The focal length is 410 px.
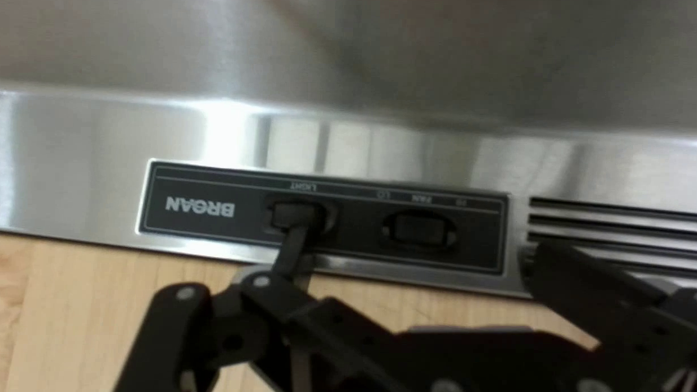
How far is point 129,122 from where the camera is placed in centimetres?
17.7

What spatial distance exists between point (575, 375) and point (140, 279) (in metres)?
0.158

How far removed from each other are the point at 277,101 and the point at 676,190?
0.489ft

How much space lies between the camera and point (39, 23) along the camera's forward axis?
146 millimetres

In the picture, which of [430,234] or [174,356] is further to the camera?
[430,234]

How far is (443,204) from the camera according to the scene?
0.511 feet

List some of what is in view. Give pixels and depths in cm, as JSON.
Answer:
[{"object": "light switch", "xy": [282, 215], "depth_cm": 16.0}, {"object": "fan switch", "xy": [419, 229], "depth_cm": 15.2}]

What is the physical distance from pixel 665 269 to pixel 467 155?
0.254 feet

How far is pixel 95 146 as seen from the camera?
0.178 m

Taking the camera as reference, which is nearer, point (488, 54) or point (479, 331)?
point (479, 331)

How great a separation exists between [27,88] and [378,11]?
0.538 ft

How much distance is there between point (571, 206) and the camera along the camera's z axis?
5.91 inches

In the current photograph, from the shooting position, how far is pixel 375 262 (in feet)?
0.513

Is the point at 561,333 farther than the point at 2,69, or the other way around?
the point at 2,69

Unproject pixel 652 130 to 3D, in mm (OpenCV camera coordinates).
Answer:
(107, -23, 146)

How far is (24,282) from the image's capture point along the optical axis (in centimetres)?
17.6

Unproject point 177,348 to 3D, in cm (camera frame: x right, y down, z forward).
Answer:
(-3.6, 3.2, 8.8)

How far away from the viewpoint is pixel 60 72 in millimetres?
171
